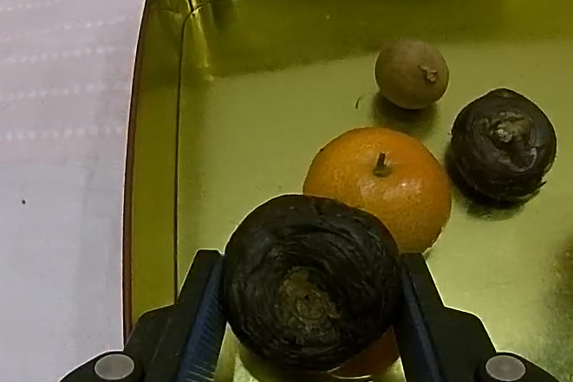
Should a planner that only sees the right half of the picture be able to grasp the longan? yes
Ranking the objects by how close they appear to the image's bottom edge, closest first, does the dark fruit at pixel (504, 157) rank above the longan? yes
Is pulling the longan to the right in the photo a way to move it away from the dark fruit at pixel (504, 157)? no
